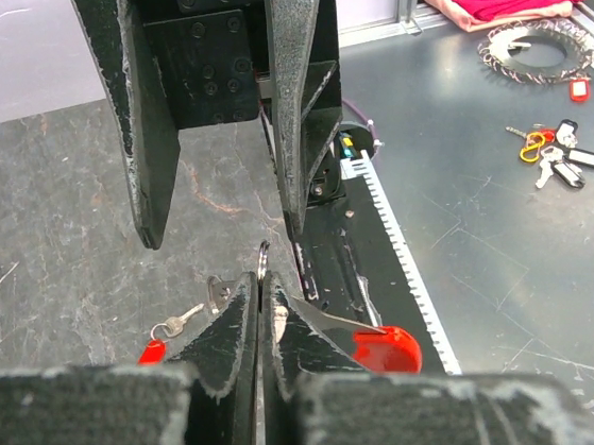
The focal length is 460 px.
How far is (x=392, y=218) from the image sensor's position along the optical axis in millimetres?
581

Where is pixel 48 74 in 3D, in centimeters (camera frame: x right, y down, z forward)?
(-45.2, -26.8, 80.1)

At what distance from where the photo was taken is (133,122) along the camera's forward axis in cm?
15.2

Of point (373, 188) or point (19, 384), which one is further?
point (373, 188)

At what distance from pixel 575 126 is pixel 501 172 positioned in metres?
0.131

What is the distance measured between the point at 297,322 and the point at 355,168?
554 millimetres

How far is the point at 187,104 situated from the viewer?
20.3cm

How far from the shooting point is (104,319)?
530mm

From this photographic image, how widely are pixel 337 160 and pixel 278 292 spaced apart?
20.96 inches

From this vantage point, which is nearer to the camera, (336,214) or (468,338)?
(468,338)

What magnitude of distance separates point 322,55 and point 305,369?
142 millimetres

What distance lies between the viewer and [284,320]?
0.102 meters

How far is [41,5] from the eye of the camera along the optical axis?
0.718 metres

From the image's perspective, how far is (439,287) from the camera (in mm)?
515

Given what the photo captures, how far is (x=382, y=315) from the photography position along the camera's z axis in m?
0.499

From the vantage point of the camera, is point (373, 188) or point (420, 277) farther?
point (373, 188)

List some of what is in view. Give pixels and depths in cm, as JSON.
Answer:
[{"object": "red key", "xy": [151, 349], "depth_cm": 49.4}]

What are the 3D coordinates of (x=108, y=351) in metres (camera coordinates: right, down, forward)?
(-0.213, 0.145, 0.503)
